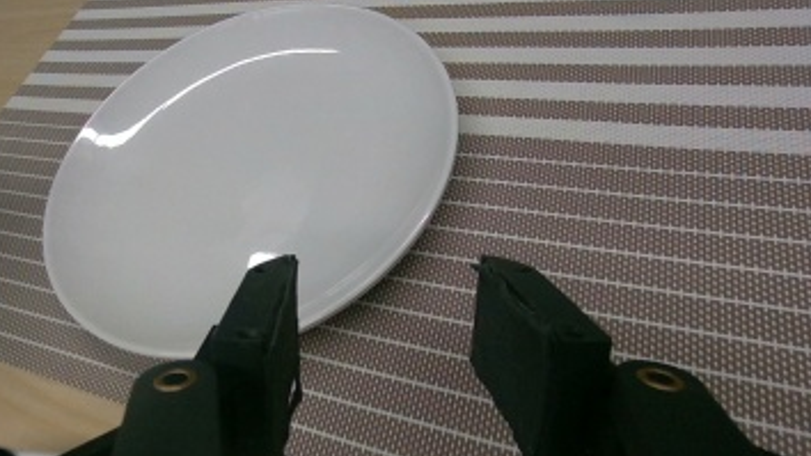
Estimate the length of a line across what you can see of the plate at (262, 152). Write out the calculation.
Real size ≈ 19.3 cm
Opposite edges: (64, 305), (436, 57)
Size in pixels = √((436 - 64)² + (305 - 57)²) = 447 px
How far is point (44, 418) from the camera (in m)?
0.206
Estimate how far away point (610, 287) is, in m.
0.173
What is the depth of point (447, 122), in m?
0.203
